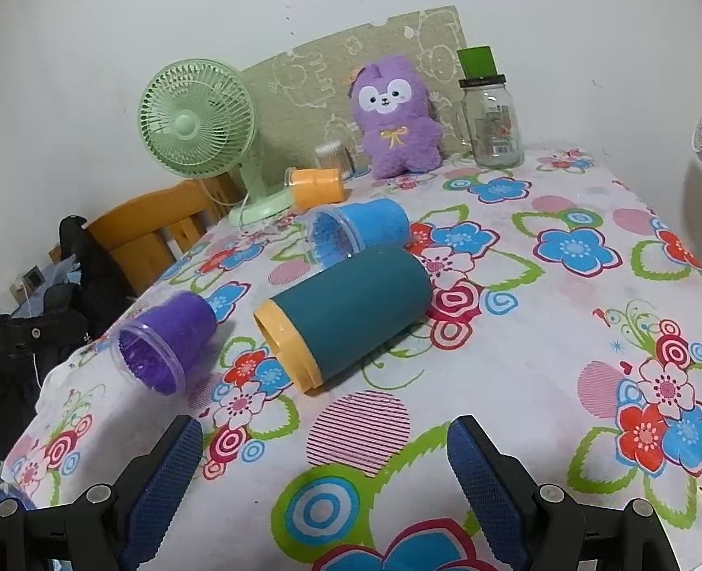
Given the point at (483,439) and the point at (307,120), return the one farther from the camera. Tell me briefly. Farther: the point at (307,120)
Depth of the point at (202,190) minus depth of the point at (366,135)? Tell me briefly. The point at (202,190) sits 0.18 metres further back.
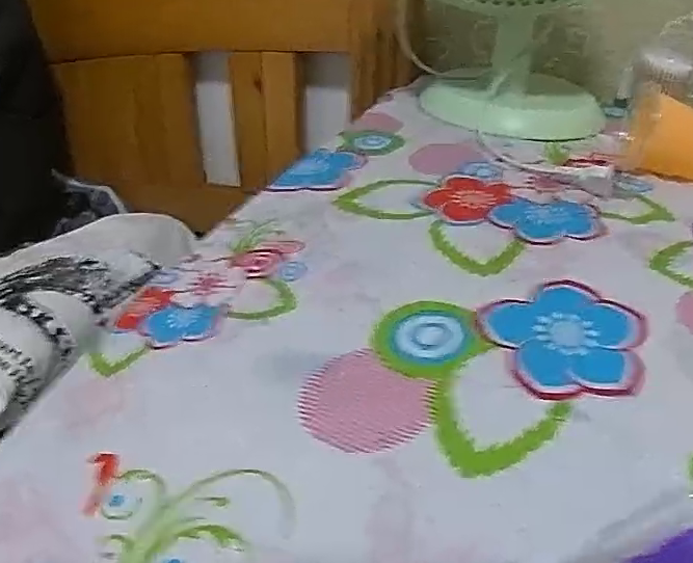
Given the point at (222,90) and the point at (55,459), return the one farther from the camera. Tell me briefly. Farther: the point at (222,90)
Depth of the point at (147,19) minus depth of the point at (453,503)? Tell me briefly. The point at (147,19) sits 0.54 metres further back.
